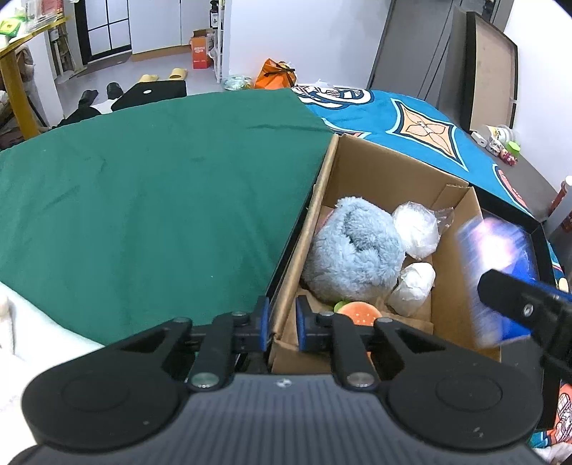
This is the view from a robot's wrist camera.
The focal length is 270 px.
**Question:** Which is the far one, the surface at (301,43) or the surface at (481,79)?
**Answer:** the surface at (301,43)

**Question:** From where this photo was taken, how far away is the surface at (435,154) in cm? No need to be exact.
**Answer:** around 43 cm

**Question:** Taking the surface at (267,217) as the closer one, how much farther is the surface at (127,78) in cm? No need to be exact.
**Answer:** around 126 cm

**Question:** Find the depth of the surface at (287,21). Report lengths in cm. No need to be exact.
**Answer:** around 104 cm

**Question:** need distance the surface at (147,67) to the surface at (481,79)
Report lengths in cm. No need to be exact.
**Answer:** around 232 cm

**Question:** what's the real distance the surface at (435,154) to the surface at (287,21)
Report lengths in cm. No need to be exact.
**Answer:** around 117 cm

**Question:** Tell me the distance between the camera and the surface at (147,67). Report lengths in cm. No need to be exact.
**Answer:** around 169 cm

